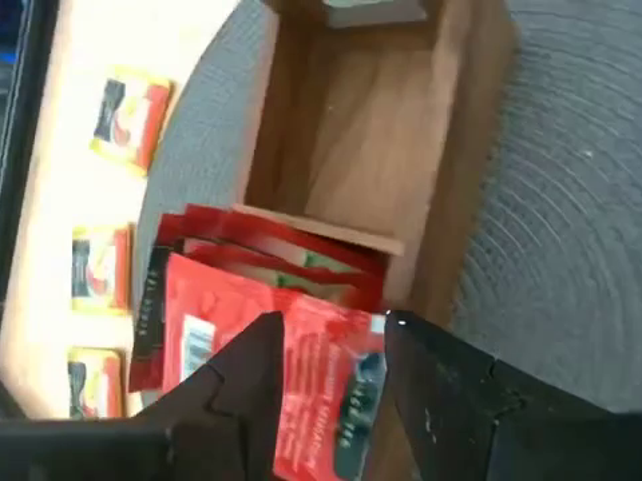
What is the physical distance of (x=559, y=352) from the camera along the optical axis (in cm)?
15.4

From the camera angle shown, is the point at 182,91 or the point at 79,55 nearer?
the point at 182,91

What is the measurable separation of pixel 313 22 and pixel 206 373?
14.7cm

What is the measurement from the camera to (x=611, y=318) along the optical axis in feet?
0.482

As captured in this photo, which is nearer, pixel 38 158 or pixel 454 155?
pixel 454 155

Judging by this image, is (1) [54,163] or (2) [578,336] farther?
(1) [54,163]

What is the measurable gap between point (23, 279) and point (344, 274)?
367 millimetres

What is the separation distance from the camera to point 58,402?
0.344 m

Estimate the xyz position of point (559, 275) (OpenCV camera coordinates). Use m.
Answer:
(0.082, 0.012, 0.155)

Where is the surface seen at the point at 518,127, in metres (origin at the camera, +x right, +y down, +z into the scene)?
(0.071, -0.041, 0.163)

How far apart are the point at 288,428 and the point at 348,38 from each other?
149mm

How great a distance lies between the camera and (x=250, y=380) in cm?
6.8

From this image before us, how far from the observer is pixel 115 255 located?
30.0cm

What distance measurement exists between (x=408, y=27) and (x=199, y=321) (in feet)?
0.439

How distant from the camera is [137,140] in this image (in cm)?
28.8

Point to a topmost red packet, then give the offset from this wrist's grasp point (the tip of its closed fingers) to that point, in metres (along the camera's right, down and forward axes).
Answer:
(325, 388), offset (-0.001, 0.023, 0.016)

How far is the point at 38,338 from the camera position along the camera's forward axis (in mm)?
365

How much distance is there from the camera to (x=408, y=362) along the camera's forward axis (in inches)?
3.52
